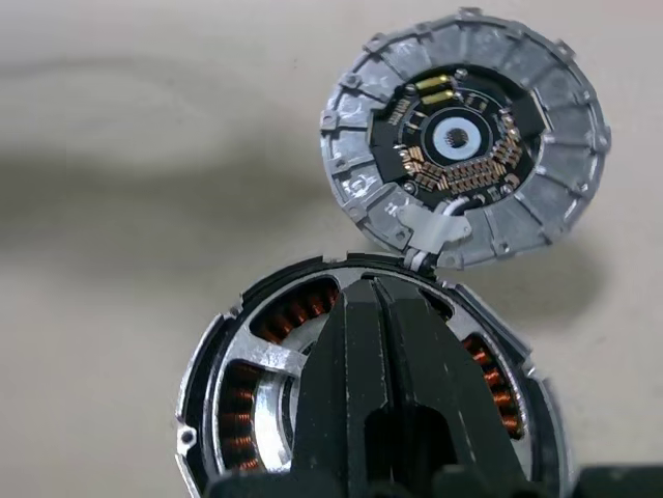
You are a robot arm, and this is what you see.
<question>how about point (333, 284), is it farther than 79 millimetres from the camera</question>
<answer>Yes.</answer>
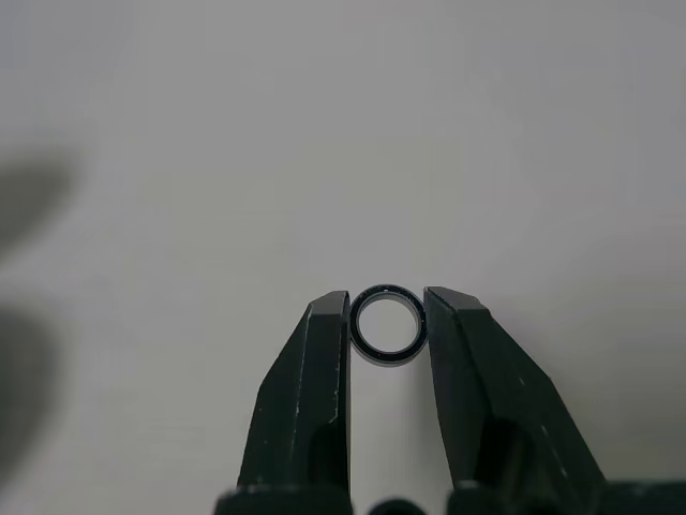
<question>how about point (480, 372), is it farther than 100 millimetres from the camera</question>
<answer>No.</answer>
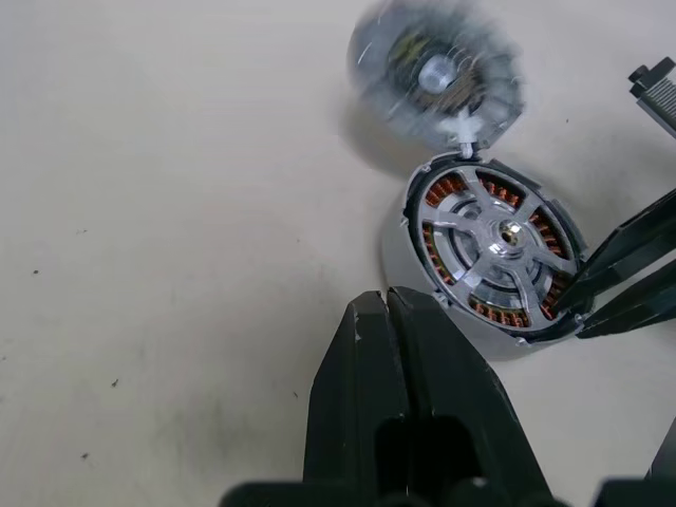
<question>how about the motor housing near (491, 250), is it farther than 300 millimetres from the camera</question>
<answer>No.</answer>
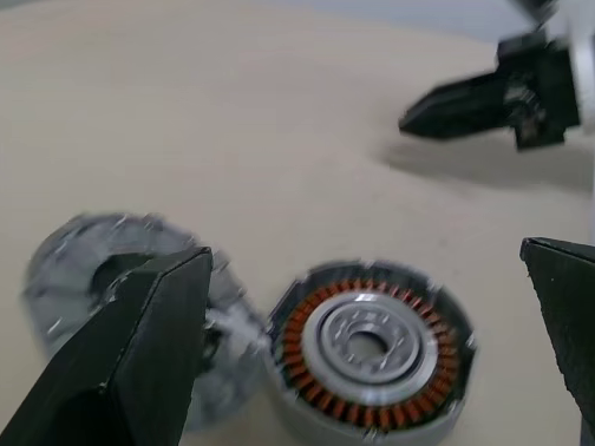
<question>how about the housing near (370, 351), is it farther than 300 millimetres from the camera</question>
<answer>No.</answer>
